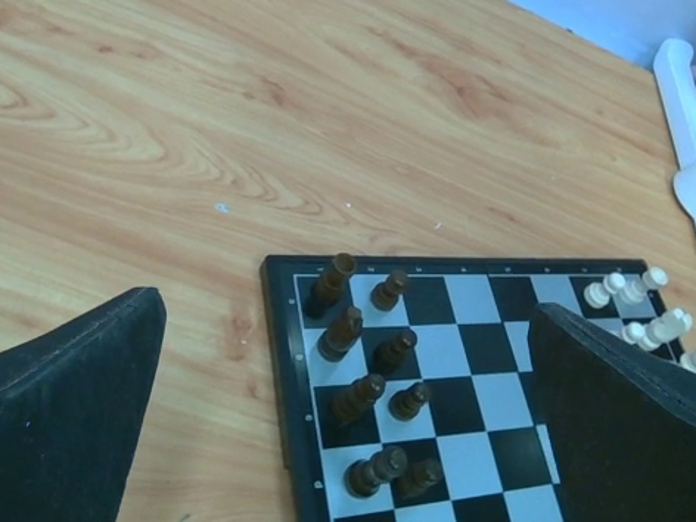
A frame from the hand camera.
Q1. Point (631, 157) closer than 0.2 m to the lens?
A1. no

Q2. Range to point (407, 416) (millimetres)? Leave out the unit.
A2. 331

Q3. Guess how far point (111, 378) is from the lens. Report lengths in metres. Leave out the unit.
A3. 0.118

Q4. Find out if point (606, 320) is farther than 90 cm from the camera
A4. no

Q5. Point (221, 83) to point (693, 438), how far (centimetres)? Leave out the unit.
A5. 39.6

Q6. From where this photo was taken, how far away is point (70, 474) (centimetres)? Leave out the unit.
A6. 10.3

